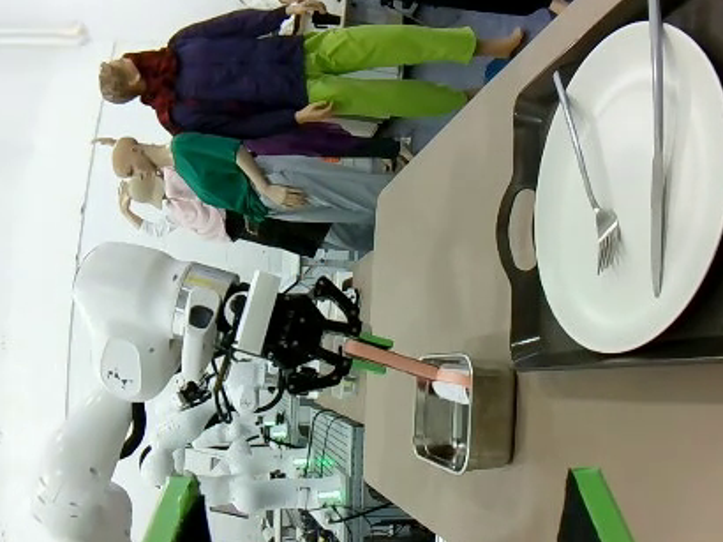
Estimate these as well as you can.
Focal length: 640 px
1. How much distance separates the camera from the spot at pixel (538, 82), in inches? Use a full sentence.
The depth of the spot at pixel (538, 82) is 24 inches.
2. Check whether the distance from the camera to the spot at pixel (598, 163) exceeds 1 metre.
No
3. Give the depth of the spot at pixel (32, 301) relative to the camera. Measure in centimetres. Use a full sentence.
The z-distance from the camera to the spot at pixel (32, 301) is 403 centimetres.
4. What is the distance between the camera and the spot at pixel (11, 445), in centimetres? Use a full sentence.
From where the picture was taken, the spot at pixel (11, 445) is about 386 centimetres away.
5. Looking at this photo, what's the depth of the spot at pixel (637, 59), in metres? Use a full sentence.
From where the picture was taken, the spot at pixel (637, 59) is about 0.46 metres away.
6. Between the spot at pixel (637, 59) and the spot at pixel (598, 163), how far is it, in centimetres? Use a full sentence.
The spot at pixel (637, 59) lies at a distance from the spot at pixel (598, 163) of about 10 centimetres.
